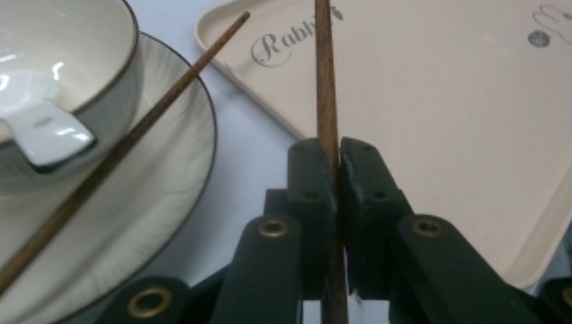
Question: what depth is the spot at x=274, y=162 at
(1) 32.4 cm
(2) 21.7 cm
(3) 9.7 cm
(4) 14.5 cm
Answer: (2) 21.7 cm

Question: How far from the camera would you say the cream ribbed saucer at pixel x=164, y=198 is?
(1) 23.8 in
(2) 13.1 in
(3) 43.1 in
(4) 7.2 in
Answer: (4) 7.2 in

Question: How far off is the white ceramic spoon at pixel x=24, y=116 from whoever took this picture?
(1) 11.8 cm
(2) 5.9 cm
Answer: (1) 11.8 cm

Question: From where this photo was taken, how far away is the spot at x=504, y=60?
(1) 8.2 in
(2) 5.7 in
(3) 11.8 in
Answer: (3) 11.8 in

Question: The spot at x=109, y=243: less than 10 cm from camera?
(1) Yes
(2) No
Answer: (2) No

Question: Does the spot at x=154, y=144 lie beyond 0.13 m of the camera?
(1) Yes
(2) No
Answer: (1) Yes

